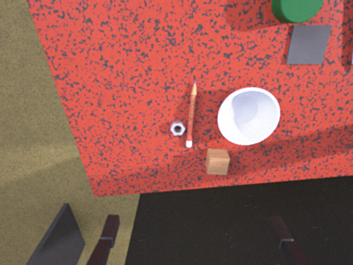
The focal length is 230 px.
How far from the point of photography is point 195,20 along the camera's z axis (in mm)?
295

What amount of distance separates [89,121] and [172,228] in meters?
0.44

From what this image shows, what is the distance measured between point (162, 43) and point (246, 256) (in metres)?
0.52

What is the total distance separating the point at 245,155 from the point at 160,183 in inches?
6.05

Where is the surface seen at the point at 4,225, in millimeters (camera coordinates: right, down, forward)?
(-1237, 667, 1673)

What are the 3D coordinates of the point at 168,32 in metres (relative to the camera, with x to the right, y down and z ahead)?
(-0.010, -0.130, 0.301)

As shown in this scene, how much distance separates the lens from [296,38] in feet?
0.98

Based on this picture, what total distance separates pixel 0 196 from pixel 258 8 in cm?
189.7

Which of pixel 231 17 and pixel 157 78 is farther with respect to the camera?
pixel 157 78

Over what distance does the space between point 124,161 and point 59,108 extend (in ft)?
3.49

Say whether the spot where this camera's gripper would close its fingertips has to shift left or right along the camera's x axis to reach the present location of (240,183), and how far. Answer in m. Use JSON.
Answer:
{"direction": "right", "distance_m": 0.101}

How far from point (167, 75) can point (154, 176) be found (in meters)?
0.18

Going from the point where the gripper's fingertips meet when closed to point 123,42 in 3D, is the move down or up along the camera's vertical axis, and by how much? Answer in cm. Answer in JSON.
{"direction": "up", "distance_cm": 16.8}

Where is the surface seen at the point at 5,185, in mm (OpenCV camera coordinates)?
(-1111, 343, 1515)

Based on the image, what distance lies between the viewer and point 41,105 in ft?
4.18

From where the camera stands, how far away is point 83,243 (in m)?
1.72

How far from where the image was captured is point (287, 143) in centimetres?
37.0

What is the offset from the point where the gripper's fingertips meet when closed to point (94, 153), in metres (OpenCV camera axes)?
(-0.144, -0.015, 0.250)

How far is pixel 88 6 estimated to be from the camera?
0.29m

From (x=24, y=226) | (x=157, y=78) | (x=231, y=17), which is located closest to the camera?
(x=231, y=17)

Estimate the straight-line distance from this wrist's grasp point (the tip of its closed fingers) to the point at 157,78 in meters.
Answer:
0.23

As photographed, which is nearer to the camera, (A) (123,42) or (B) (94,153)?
(A) (123,42)

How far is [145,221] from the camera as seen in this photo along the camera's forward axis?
2.281ft

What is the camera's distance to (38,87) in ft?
4.03

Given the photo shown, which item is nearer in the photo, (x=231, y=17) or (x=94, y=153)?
(x=231, y=17)

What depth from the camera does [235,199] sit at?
734 mm

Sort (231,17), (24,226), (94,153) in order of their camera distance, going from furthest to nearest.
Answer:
(24,226) > (94,153) > (231,17)
